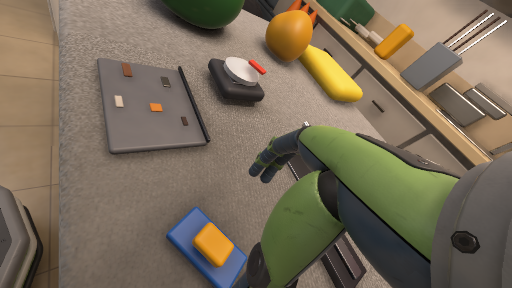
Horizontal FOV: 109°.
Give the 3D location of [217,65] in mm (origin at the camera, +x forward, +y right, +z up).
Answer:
(436, -91, 185)

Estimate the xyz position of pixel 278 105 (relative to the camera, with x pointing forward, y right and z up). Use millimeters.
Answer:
(562, 68, 117)

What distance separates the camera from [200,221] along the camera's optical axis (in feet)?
0.798

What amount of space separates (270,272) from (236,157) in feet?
0.905

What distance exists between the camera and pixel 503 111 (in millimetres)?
1364

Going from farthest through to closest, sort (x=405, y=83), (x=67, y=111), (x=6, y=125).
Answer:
1. (x=405, y=83)
2. (x=6, y=125)
3. (x=67, y=111)

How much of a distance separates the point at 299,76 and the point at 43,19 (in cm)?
177.1

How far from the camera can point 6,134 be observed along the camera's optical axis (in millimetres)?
808

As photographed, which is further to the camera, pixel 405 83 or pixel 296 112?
pixel 405 83

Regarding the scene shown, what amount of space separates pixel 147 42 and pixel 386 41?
183.0 centimetres

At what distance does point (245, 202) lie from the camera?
31.0 cm

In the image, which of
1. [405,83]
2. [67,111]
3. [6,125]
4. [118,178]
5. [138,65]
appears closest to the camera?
[118,178]

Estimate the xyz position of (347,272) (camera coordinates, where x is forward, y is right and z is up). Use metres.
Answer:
(0.307, 0.152, -0.213)

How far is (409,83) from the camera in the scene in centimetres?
135.4

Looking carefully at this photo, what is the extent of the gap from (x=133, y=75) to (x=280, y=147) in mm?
323

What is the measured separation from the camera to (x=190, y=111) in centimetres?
35.2

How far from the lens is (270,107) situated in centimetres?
53.2

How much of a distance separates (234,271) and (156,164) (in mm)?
180

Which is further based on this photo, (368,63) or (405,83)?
(368,63)

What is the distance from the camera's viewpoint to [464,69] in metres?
1.623

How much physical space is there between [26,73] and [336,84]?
1.594 metres

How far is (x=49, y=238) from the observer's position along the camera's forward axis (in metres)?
0.695

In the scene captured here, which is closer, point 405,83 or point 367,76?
point 405,83
